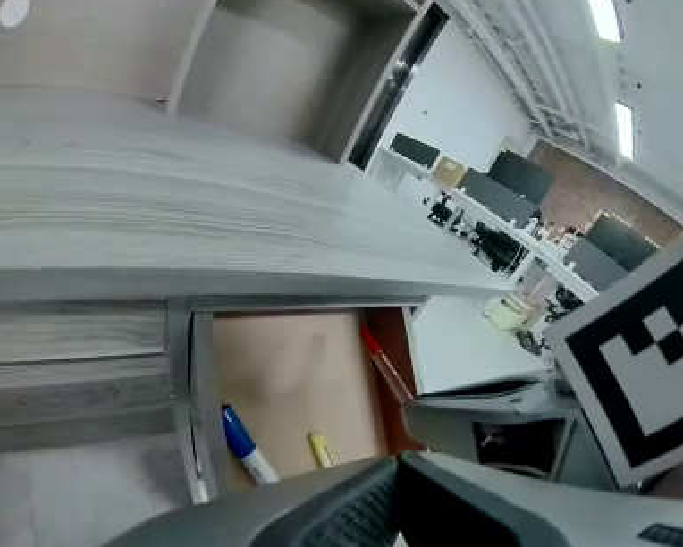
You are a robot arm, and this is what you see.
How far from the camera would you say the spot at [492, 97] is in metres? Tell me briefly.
Approximately 3.43 metres.
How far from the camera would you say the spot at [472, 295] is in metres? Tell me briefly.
Approximately 0.22 metres.
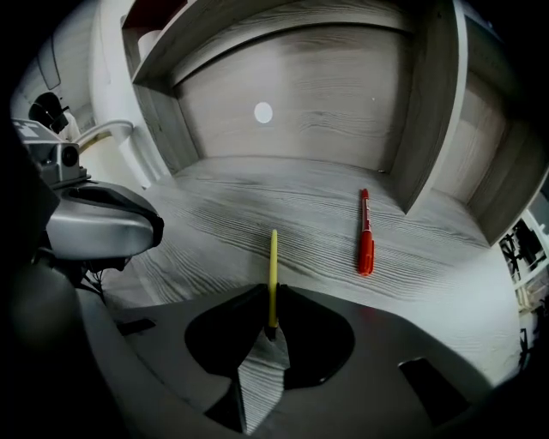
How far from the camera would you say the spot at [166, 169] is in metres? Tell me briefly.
Approximately 0.34 metres.
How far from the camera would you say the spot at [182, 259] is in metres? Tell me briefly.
Approximately 0.13 metres.
